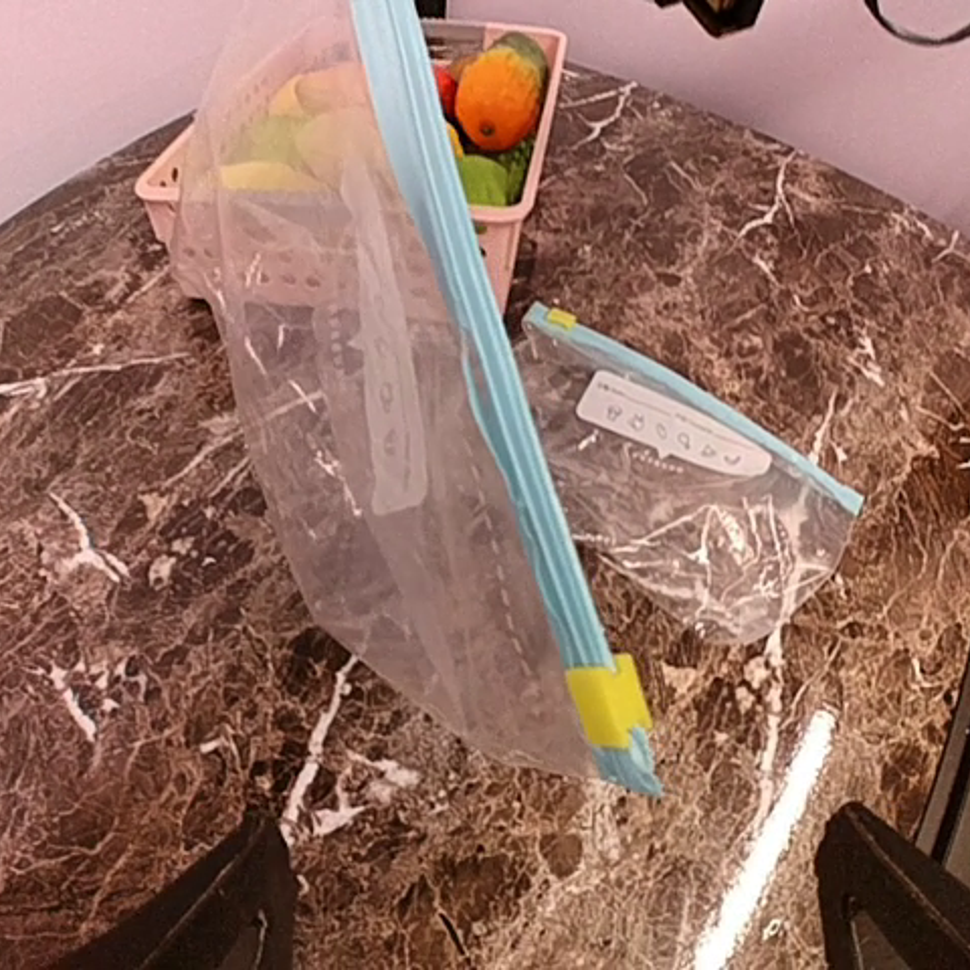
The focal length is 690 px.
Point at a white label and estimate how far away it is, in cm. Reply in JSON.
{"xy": [615, 405], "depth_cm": 30.7}
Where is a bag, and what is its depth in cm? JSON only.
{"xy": [702, 506], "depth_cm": 31.8}
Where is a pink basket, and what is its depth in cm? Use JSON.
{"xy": [500, 227], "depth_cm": 30.5}
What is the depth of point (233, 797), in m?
0.220
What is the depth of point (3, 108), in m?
0.371
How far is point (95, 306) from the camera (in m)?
0.355
